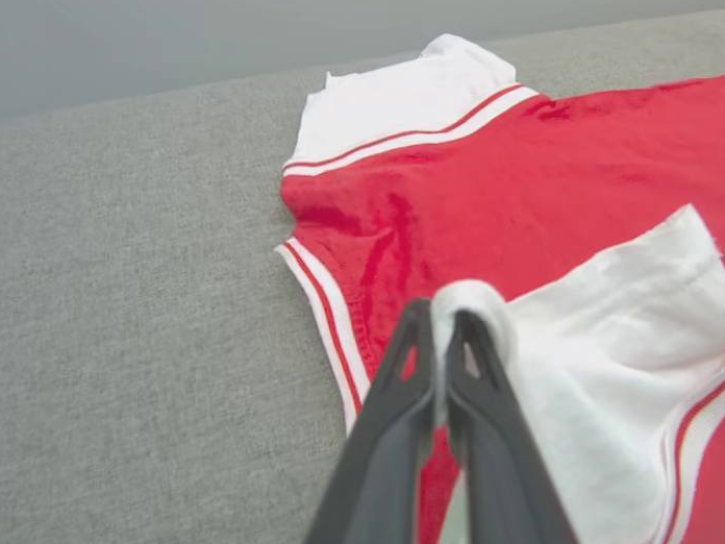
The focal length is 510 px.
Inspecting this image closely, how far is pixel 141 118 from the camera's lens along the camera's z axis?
0.341 metres

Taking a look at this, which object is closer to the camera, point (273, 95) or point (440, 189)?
point (440, 189)

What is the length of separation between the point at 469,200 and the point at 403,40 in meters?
0.411

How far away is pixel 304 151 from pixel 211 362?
0.421ft

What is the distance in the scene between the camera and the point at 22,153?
12.78 inches

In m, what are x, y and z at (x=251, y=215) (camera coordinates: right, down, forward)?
(-0.056, -0.029, 0.269)

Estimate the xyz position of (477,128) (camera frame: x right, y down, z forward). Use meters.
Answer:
(0.067, -0.083, 0.289)

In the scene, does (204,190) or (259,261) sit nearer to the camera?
(259,261)

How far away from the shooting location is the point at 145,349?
224mm

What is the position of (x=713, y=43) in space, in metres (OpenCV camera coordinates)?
(0.287, -0.189, 0.383)

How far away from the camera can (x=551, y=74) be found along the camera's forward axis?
0.350m

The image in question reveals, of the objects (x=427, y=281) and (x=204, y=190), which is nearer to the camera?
(x=427, y=281)

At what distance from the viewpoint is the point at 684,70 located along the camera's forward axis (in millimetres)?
350

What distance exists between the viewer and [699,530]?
164mm

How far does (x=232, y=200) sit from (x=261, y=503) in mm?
155

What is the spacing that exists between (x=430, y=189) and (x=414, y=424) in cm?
19.7

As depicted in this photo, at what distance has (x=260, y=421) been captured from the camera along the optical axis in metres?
0.200

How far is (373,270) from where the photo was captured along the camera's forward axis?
23.0 cm

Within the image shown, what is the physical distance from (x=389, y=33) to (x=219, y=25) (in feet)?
0.603

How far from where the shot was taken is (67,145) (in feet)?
1.071

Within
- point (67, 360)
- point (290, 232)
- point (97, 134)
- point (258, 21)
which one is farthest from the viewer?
point (258, 21)

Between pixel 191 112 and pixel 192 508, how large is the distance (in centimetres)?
25.0

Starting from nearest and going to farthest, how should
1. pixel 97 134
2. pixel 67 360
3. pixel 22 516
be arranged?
pixel 22 516
pixel 67 360
pixel 97 134
